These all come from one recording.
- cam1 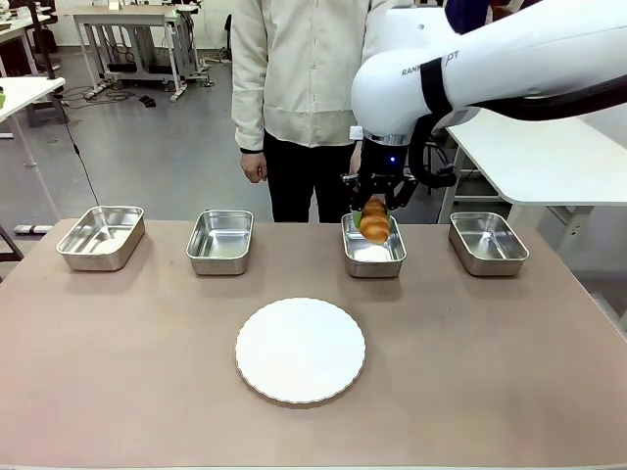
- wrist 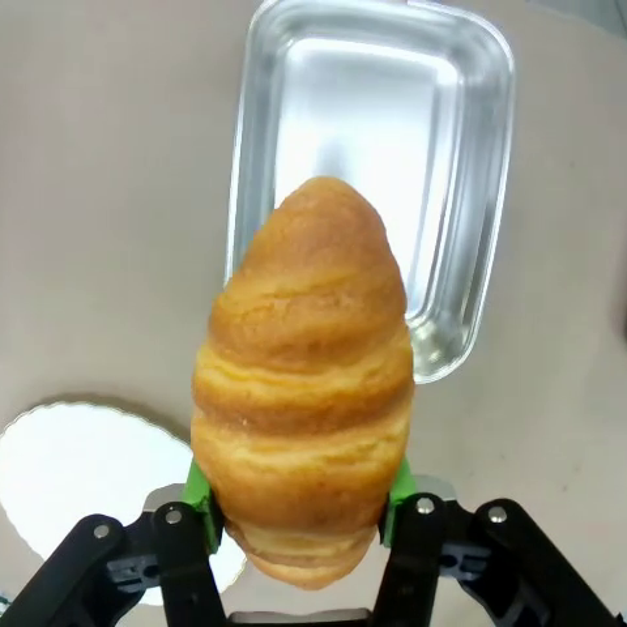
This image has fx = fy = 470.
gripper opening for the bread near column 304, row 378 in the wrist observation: 5.7 cm
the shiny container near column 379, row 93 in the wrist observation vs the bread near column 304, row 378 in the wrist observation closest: the bread
